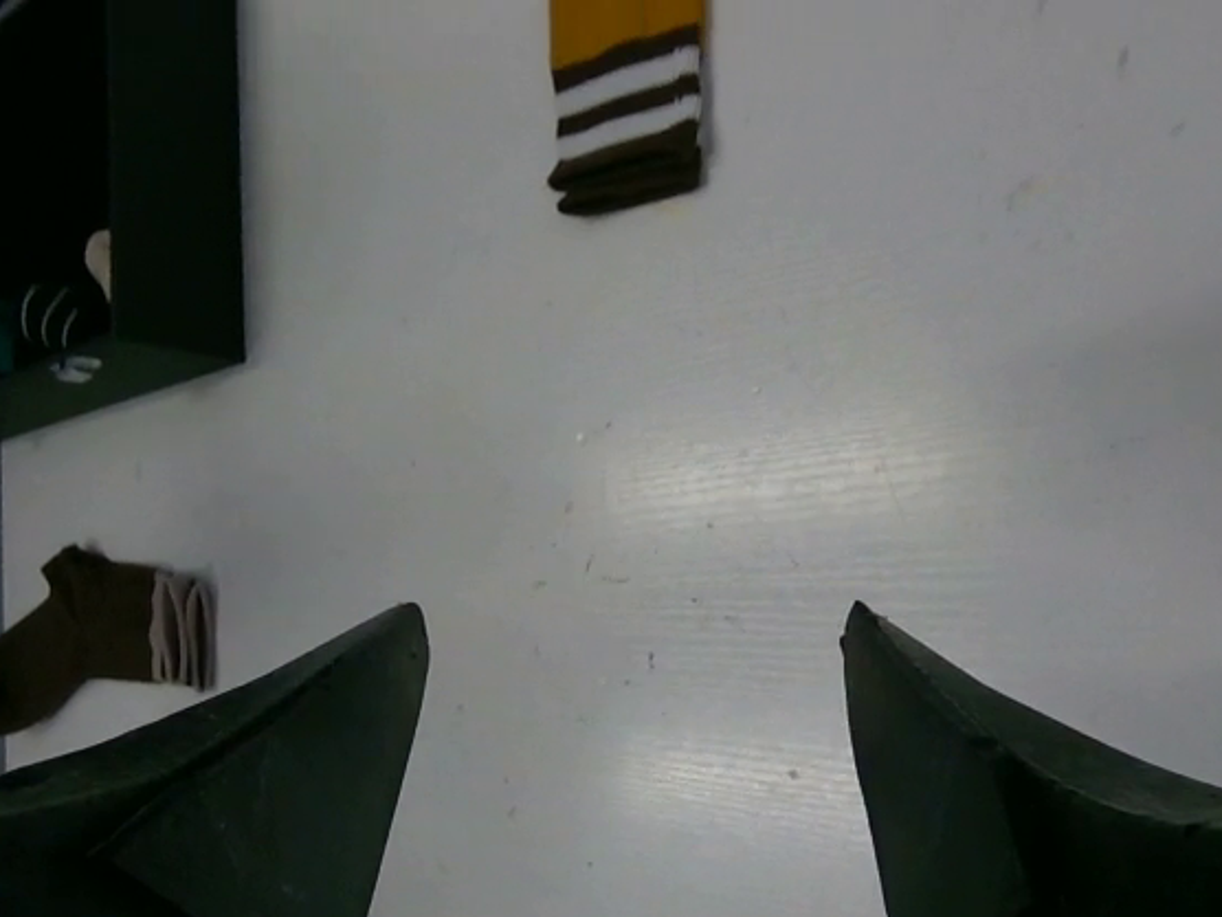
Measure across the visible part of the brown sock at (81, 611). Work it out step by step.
Real size ≈ 9.6 cm
Edge pixels: (67, 548), (97, 679)
Size in pixels = √((97 − 67)² + (679 − 548)²) = 134 px
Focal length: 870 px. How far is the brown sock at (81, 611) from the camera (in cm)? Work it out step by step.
Depth = focal length × real size ÷ size in pixels = 870 × 9.6 ÷ 134 = 62.3 cm
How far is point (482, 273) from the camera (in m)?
0.423
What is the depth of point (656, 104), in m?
0.363
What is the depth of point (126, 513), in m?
0.603
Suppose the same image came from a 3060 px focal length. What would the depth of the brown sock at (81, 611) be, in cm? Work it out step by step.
Depth = focal length × real size ÷ size in pixels = 3060 × 9.6 ÷ 134 = 219.2 cm
